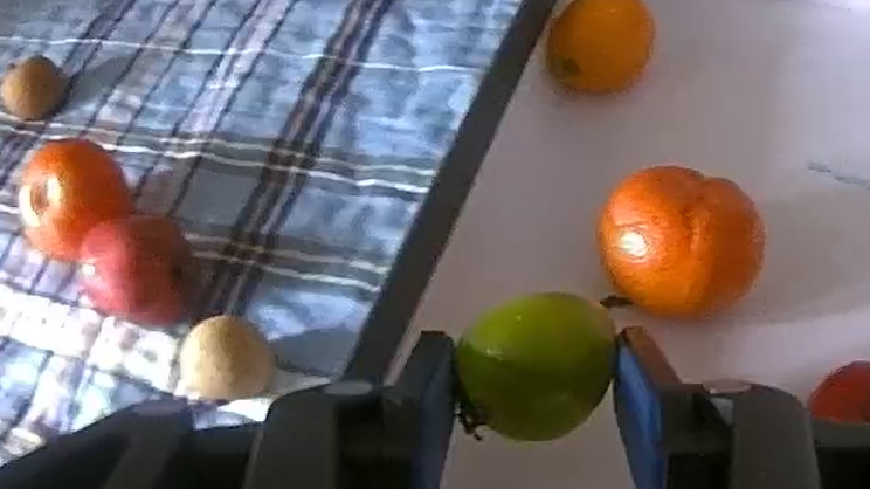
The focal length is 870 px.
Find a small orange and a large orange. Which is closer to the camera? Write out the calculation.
Small orange: pixel (600, 38), depth ≈ 25.9 cm
Large orange: pixel (682, 242), depth ≈ 19.2 cm
Compare the depths: 19.2 < 25.9
Closer: large orange
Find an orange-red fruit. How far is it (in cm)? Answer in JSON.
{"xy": [74, 195], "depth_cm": 23.5}
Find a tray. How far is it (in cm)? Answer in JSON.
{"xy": [469, 170], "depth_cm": 21.7}
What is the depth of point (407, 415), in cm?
9.4
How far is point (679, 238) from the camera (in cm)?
19.3
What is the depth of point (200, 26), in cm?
33.2
